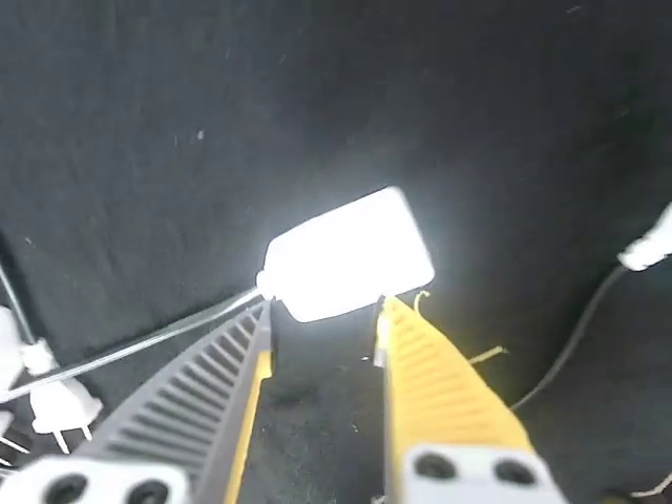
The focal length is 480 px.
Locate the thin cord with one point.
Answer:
[158, 339]

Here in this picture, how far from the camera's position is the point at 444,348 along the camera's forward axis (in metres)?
0.11

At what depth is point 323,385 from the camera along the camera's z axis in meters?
0.20

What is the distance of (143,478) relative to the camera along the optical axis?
6.9cm

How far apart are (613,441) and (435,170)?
164 millimetres

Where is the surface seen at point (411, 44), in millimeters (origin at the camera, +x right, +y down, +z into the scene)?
(25, -57, 138)

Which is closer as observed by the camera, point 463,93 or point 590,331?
point 463,93

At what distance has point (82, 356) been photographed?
0.19 m

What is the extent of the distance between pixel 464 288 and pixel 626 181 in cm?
6.4

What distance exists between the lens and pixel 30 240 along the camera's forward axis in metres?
0.16

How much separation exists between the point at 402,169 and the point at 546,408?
0.13 metres

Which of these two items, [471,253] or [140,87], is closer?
[140,87]

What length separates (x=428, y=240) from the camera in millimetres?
168

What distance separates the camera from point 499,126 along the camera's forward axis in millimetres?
150

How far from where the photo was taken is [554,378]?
0.20m

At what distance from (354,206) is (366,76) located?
39 mm

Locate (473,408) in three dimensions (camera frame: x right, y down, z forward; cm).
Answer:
(2.7, 3.0, 8.8)

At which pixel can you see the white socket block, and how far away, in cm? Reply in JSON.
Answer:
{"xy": [348, 255], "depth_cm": 14.6}

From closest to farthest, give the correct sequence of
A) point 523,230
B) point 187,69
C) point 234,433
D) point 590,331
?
point 234,433, point 187,69, point 523,230, point 590,331
